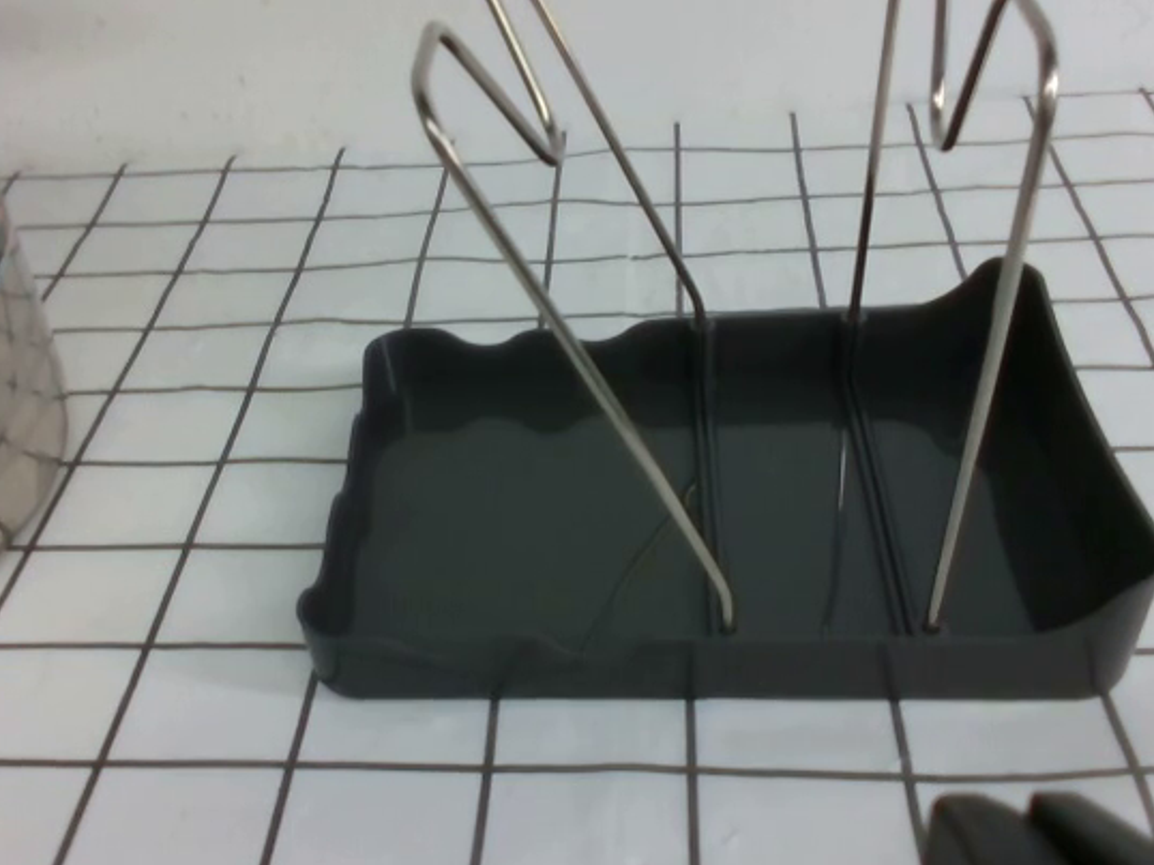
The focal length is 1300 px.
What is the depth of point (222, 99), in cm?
56.6
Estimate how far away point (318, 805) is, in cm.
31.2
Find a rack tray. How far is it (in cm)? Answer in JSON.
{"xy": [524, 533], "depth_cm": 38.2}
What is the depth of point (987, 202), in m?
0.500
